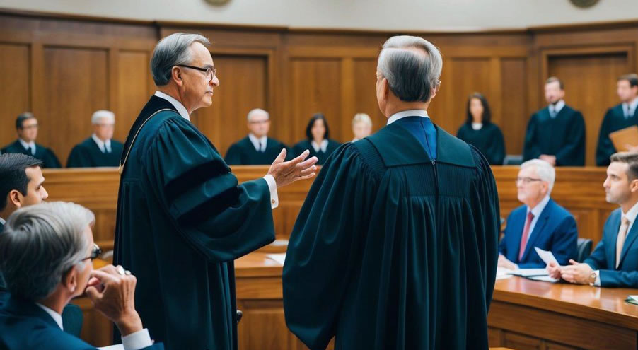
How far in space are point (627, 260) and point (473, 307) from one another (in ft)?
6.75

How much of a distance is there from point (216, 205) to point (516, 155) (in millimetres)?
9282

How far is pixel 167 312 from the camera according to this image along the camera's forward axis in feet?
9.14

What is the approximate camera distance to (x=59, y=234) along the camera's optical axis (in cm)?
177

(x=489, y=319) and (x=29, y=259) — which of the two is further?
(x=489, y=319)

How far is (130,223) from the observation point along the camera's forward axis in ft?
9.32

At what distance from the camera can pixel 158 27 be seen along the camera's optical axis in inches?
411

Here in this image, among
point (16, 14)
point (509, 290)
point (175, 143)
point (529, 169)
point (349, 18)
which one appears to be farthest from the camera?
point (349, 18)

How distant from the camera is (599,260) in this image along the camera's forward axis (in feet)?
14.3

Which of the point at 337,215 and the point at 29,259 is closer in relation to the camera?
the point at 29,259

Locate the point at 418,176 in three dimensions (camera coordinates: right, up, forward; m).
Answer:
(0.30, 0.00, 2.31)

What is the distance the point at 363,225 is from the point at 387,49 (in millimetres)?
545

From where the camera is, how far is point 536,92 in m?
11.1

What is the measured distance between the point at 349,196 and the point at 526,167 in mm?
2839

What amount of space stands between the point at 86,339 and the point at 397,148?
3.61 meters

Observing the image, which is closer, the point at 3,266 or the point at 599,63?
the point at 3,266

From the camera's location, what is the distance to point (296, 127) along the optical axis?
1117cm

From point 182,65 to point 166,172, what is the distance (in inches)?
18.4

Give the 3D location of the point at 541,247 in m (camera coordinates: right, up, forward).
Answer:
(1.37, -0.45, 4.65)

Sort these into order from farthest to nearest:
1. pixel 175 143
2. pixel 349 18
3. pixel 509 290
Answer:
pixel 349 18
pixel 509 290
pixel 175 143

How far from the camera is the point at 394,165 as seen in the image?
7.51 ft

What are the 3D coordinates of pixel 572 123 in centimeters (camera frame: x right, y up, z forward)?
(317, 65, 939)

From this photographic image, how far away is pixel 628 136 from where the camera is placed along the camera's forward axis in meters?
8.21
